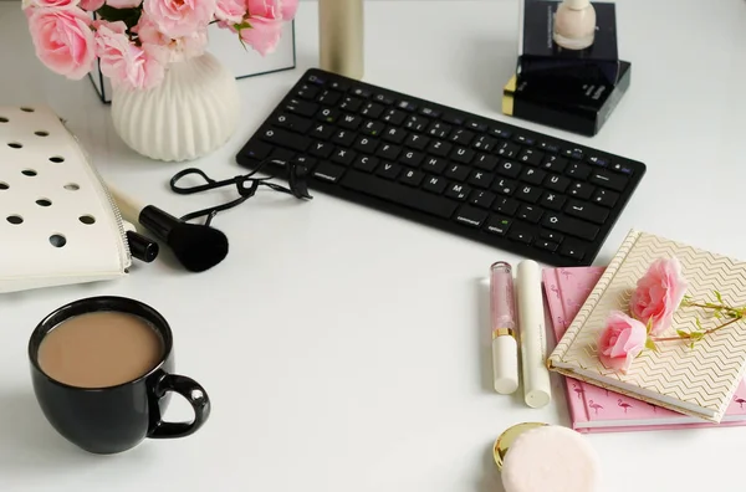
<question>How far off is the white ceramic vase seen at (180, 111) from whoever took this picture?</question>
<answer>1.34 metres</answer>
<question>How far off is the black wireless keyboard from whoever took this picture?</question>
<answer>1.35 metres</answer>
<question>How far off is the lip gloss tube seen at (532, 334) from whoever took this picture?</question>
<answer>1.21 metres</answer>
<question>How far off is the spot at pixel (270, 224) from whoever took this picture?</question>
<answer>1.32 metres</answer>
<question>How far off is the makeup brush seen at (177, 234) from whoever took this picture?</question>
<answer>1.28 metres</answer>
<question>How far off is the black coffee mug from whoever took this picture?</question>
<answer>1.10 metres</answer>
